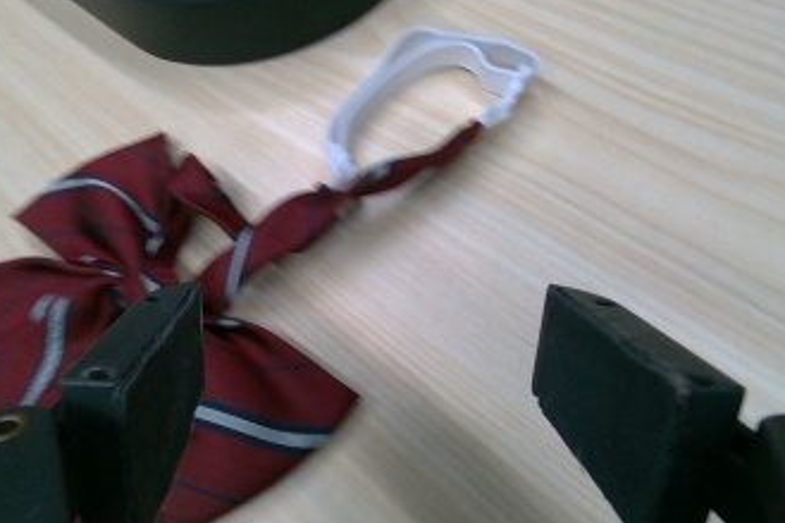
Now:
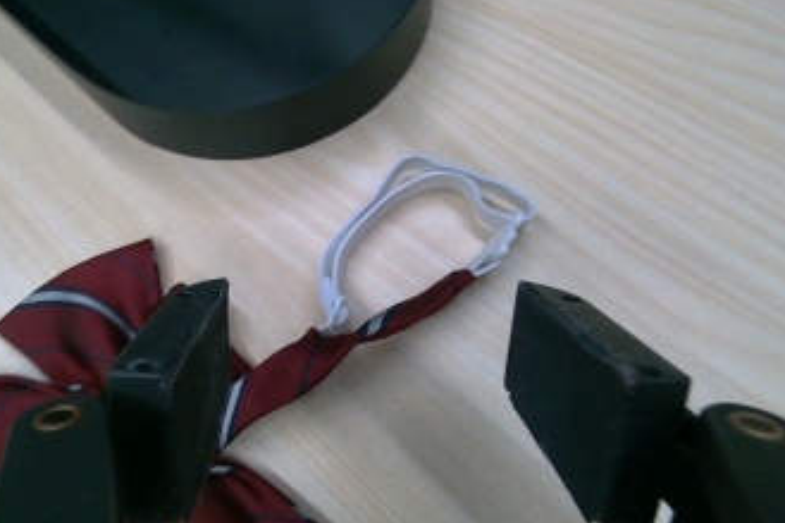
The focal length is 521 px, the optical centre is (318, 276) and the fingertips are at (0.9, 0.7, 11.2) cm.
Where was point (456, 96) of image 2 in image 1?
out of view
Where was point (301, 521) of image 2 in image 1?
[314, 372]
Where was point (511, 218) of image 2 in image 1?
[516, 74]
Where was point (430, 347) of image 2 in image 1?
[441, 206]
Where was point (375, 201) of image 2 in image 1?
[381, 77]
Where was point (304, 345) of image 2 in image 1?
[306, 200]
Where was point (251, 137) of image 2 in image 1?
[258, 36]
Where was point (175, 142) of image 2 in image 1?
[187, 47]
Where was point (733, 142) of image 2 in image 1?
out of view
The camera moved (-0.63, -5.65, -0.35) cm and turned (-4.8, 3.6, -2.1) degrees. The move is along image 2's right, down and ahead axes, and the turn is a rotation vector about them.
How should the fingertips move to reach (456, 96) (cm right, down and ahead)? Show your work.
Same point in image 1: out of view, so can't triangulate
Depth by eye ≈ 19.5 cm
Right of the camera = (x − centre x) × depth / focal length = (456 − 318) × 19.5 / 521 = 5.2 cm
Down from the camera = (y − centre y) × depth / focal length = (96 − 276) × 19.5 / 521 = -6.7 cm
Offset = (right, down, depth) − fingertips = (5.2, -6.7, 19.5) − (0.9, 0.7, 11.2) = (4.3, -7.4, 8.3) cm
Between the fingers? no
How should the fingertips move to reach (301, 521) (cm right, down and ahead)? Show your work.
Same point in image 1: (314, 372)
Lens distortion: small
Corrected for the turn = (314, 372) rotated by (4.8, -3.6, 2.1) degrees = (279, 327)
Disparity in y = 327 − 521 = -194 px
Pixels from centre = 327 − 276 = 51 px
Depth = (focal length × move down − pixels from centre × move ahead) / disparity = (521 × (-5.65) − 51 × (-0.35)) / (-194) = (-2943.65 − (-17.85)) / (-194) = -2925.8 / (-194) = 15.1 cm
Right of the camera = (x − centre x) × depth / focal length = (301 − 318) × 15.1 / 521 = -0.5 cm
Down from the camera = (y − centre y) × depth / focal length = (521 − 276) × 15.1 / 521 = 7.1 cm
Offset = (right, down, depth) − fingertips = (-0.5, 7.1, 15.1) − (0.9, 0.7, 11.2) = (-1.4, 6.4, 3.9) cm
Between the fingers? no
